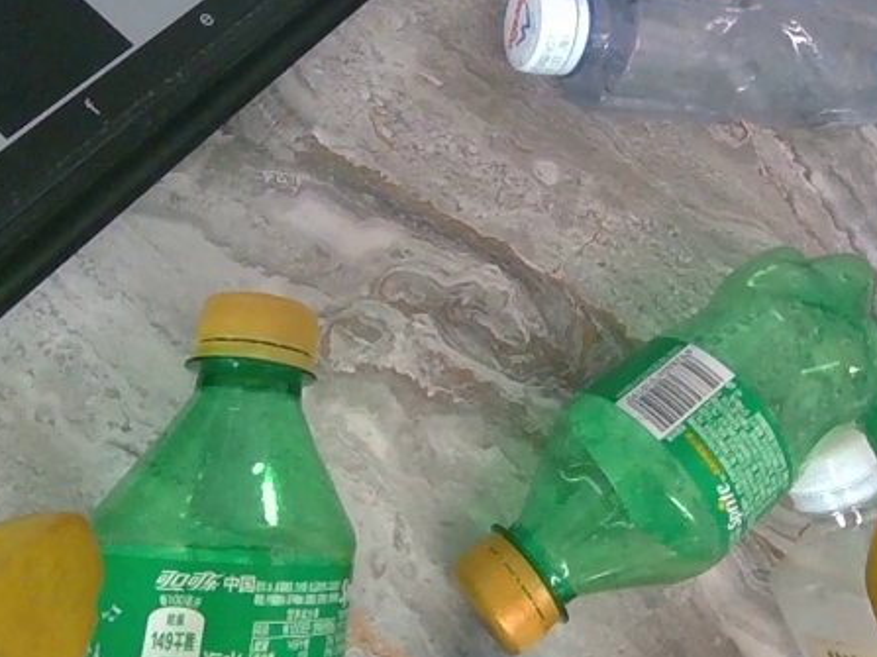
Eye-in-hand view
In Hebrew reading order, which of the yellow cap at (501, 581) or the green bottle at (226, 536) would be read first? The yellow cap.
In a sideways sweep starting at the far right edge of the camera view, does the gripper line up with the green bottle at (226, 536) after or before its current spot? After.
